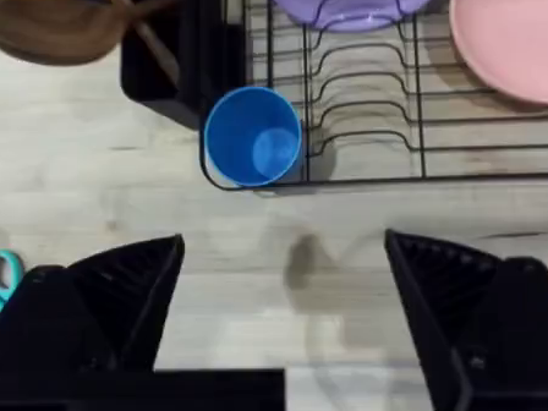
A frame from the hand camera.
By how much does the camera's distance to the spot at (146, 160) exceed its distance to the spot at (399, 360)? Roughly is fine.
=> 0.07 meters
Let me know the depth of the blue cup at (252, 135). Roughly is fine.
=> 0.43 meters
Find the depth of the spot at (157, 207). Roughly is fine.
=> 0.48 meters
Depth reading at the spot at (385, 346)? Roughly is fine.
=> 0.42 meters
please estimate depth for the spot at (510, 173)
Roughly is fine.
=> 0.43 meters
